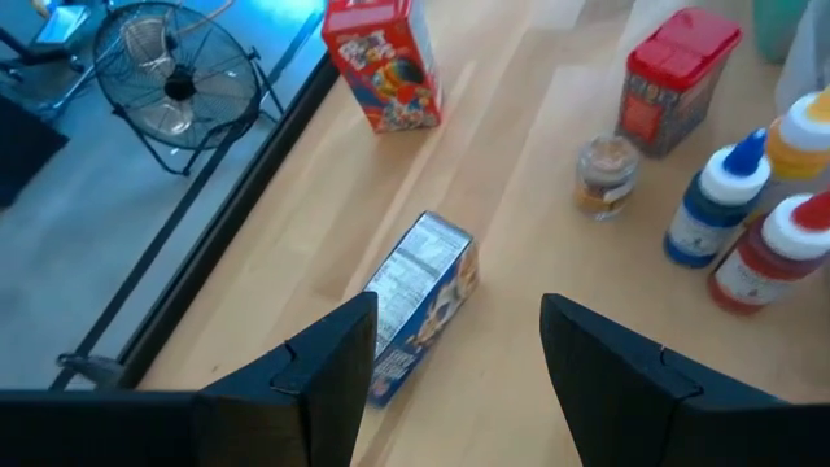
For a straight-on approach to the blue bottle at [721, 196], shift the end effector 15.0 cm to the right and 0.0 cm up.
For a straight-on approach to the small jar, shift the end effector 11.9 cm to the right and 1.0 cm up.
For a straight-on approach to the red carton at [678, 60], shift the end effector 16.0 cm to the right and 7.2 cm up.
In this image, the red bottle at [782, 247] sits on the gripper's right.
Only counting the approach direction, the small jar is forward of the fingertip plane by 18.9 cm.
